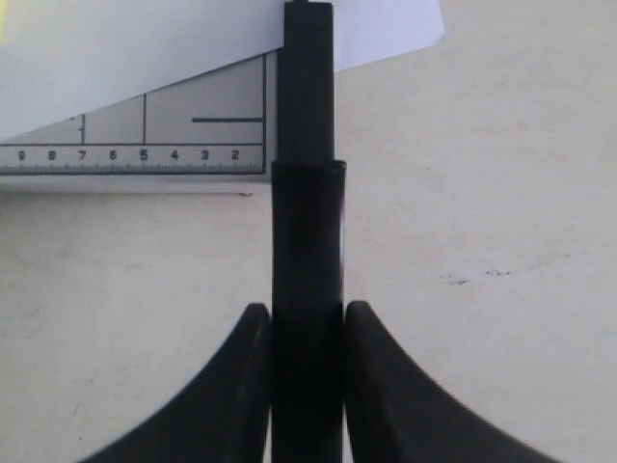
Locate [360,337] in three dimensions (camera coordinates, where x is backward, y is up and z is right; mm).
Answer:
(-96, -27, 11)

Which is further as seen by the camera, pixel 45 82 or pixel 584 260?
pixel 584 260

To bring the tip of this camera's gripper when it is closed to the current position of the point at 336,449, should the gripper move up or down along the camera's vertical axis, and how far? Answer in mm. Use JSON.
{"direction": "down", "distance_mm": 20}

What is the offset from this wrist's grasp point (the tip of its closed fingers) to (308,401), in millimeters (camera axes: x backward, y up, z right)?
(12, -11, 1)

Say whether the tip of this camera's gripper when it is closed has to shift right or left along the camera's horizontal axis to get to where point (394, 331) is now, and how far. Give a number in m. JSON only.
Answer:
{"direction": "right", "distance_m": 0.037}

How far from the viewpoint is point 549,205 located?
193 millimetres

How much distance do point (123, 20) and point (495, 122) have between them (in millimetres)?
145

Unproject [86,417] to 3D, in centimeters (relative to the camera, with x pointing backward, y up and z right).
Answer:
(-19.2, -8.5, -8.7)

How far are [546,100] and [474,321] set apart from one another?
9.4cm

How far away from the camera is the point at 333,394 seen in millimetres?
98

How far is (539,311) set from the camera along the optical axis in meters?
0.191

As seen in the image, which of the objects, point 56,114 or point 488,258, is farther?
point 488,258

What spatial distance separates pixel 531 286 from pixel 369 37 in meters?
0.120

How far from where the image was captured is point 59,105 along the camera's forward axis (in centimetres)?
16.0

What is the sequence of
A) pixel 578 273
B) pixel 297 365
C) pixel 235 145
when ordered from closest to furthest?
pixel 297 365 < pixel 235 145 < pixel 578 273

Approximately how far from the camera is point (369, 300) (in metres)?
0.193

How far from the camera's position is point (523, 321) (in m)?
0.191

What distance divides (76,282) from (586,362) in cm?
20.6

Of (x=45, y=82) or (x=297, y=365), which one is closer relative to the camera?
(x=297, y=365)

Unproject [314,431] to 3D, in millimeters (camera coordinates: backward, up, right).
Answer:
(-108, -51, 3)

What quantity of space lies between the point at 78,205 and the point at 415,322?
145mm

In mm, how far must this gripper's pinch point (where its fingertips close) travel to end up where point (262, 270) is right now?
76

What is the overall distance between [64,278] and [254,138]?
10.3 centimetres

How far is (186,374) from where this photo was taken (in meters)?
0.193

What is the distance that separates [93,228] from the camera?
0.196 meters

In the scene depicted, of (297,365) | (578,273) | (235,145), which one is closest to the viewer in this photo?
(297,365)

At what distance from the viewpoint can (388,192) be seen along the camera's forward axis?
7.65 inches
